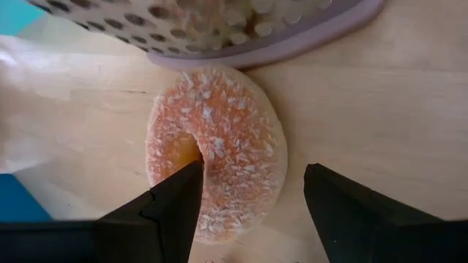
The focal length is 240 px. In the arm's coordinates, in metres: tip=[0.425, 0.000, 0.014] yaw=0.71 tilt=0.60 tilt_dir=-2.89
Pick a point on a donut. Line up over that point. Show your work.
Donut: pixel (218, 153)
Spot straight below the gripper: (257, 169)
Gap right in the image ≈ -0.018 m
Gap up in the image ≈ 0.006 m
Image right, in the arm's axes = (cos(yaw), sin(yaw)) = (cos(0.71), sin(0.71)) = (0.758, 0.652)
Image up, in the arm's axes = (-sin(yaw), cos(yaw)) = (-0.652, 0.758)
Move = gap right × image right + gap up × image up = -0.018 × (0.758, 0.652) + 0.006 × (-0.652, 0.758) = (-0.018, -0.007) m
New position = tip + move = (0.425, 0.000) + (-0.018, -0.007) = (0.407, -0.007) m
Length of the move = √((-0.018)² + (-0.007)²) = 0.019 m
Lined up before moving (within 0.02 m)? 0.019 < 0.02, so yes
